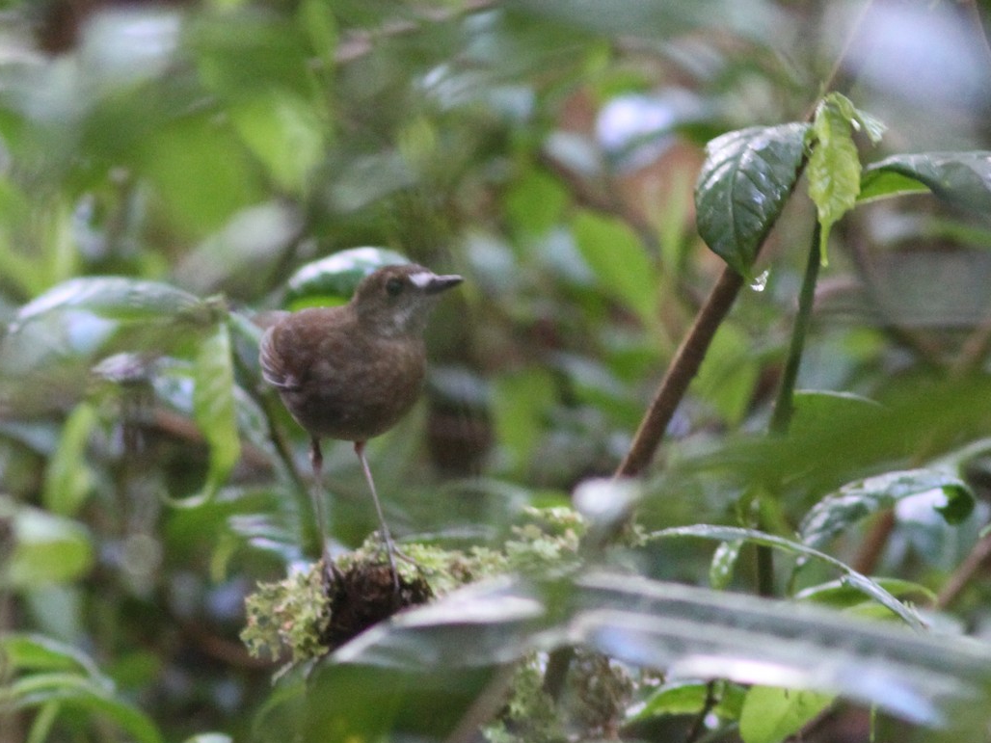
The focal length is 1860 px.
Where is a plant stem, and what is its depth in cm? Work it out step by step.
Location: (789, 387)
Edges: (761, 592), (816, 221)
Size in the image = sqrt((816 - 761)^2 + (592 - 221)^2) = 375 px
True size ≈ 12.4 cm
Depth = focal length * true size / size in the image = 1860 * 12.4 / 375 = 61.5 cm
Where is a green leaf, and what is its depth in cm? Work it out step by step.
Location: (796, 551)
Edges: (651, 533), (922, 621)
Size in the image = sqrt((922 - 651)^2 + (621 - 533)^2) = 285 px
True size ≈ 8.9 cm
Depth = focal length * true size / size in the image = 1860 * 8.9 / 285 = 58.1 cm
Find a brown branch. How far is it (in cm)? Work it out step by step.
Location: (681, 374)
Edges: (626, 475), (735, 272)
Size in the image = sqrt((735 - 626)^2 + (475 - 272)^2) = 230 px
True size ≈ 7.8 cm
Depth = focal length * true size / size in the image = 1860 * 7.8 / 230 = 63.1 cm
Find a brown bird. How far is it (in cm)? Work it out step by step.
Location: (355, 369)
Edges: (325, 572), (389, 265)
Size in the image = sqrt((389 - 325)^2 + (572 - 265)^2) = 314 px
True size ≈ 13.1 cm
Depth = focal length * true size / size in the image = 1860 * 13.1 / 314 = 77.6 cm
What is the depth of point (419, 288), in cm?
80.9
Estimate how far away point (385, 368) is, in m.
0.76
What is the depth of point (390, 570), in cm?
61.1
